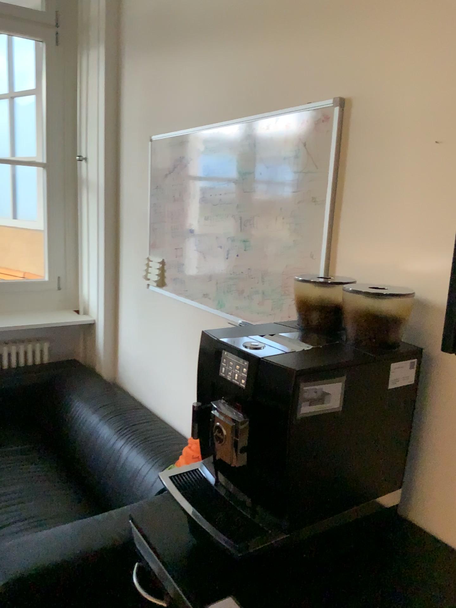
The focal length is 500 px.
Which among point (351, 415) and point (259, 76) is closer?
point (351, 415)

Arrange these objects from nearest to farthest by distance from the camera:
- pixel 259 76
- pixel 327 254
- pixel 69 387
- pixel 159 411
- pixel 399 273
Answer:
pixel 399 273 → pixel 327 254 → pixel 259 76 → pixel 159 411 → pixel 69 387

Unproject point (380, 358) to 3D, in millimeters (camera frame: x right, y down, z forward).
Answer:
(318, 128, 1050)

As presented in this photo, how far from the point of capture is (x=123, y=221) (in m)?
2.67

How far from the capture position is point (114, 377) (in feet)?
9.43

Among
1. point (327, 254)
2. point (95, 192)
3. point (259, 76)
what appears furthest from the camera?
point (95, 192)

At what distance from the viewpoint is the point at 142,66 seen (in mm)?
2369

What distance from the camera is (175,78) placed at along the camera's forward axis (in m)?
2.10

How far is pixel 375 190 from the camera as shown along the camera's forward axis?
1.26 meters

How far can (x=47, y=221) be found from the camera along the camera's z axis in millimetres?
3219

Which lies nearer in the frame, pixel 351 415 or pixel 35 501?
pixel 351 415

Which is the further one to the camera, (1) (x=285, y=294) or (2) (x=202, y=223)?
(2) (x=202, y=223)

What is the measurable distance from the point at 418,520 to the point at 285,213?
0.90 meters

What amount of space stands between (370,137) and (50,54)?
2493 mm

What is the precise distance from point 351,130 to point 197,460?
3.36 feet

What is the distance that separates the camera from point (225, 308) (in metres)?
1.85

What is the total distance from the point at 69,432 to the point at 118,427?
383 mm

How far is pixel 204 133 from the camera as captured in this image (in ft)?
6.29

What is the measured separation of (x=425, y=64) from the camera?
3.68 ft

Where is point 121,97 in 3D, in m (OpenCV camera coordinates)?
(-0.55, -1.03, 2.61)

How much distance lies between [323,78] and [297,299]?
2.11 feet

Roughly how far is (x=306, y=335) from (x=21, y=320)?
2352mm

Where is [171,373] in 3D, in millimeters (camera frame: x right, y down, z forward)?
(-252, 340, 2271)
